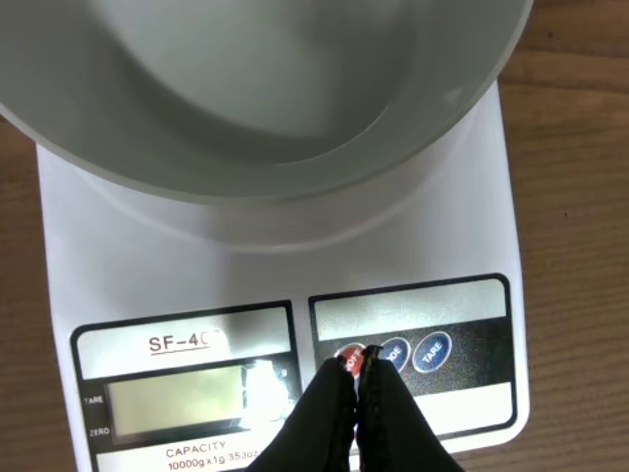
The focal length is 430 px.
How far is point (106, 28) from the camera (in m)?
0.111
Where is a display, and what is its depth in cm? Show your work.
Pixel: (181, 399)
Endpoints: (111, 410), (242, 391)
Apparent size = √((242 − 111)² + (410 − 391)²) = 132 px
Actual size ≈ 4.1 cm
Distance = focal length × actual size ÷ apparent size = 430 × 4.1 ÷ 132 = 13.4 cm
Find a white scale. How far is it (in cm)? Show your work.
Pixel: (212, 295)
Endpoints: (53, 326), (519, 263)
Apparent size = √((519 − 53)² + (326 − 263)²) = 470 px
Actual size ≈ 15.1 cm
Distance = focal length × actual size ÷ apparent size = 430 × 15.1 ÷ 470 = 13.8 cm
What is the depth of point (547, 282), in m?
0.170
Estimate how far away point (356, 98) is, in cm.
12.7
